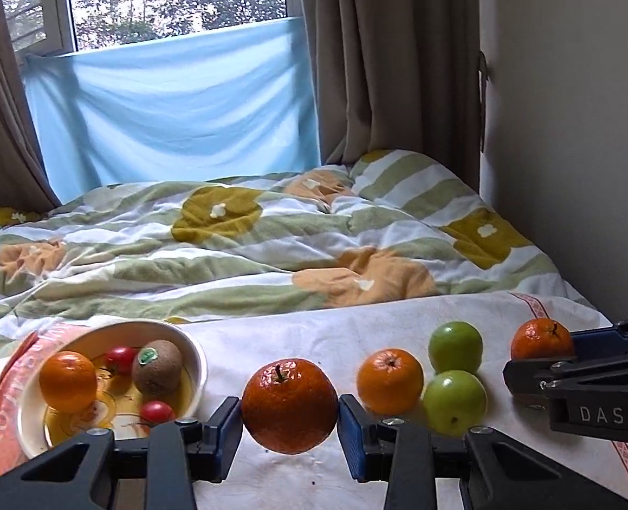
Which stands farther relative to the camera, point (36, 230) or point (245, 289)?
point (36, 230)

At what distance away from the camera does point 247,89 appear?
147.6 centimetres

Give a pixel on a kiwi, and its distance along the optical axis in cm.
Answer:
[157, 366], 33.1 cm

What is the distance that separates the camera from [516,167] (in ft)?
4.062

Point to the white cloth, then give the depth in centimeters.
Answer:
[324, 333], 42.9 centimeters

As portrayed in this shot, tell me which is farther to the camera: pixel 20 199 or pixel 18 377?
pixel 20 199

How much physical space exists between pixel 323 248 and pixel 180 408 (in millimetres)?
619

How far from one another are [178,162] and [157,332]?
130.2 cm

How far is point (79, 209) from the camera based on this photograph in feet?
4.221

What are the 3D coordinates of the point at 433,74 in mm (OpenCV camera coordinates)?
(432, -666, 1322)

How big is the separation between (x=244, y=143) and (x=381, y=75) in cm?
62.3

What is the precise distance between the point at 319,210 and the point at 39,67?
1.335 m

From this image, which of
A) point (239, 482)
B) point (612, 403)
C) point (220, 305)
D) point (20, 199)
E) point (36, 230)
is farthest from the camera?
point (20, 199)

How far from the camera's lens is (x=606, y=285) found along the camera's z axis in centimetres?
84.7

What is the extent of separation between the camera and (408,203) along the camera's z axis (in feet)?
3.757

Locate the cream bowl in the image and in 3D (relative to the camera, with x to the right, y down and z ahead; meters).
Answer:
(195,353), at (-0.111, 0.091, 0.360)

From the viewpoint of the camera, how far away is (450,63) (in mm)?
1312

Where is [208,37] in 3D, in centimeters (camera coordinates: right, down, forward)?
(-38.1, -84.9, 135.5)

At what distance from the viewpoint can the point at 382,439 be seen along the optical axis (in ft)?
0.344

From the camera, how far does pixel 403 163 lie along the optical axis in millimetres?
1207
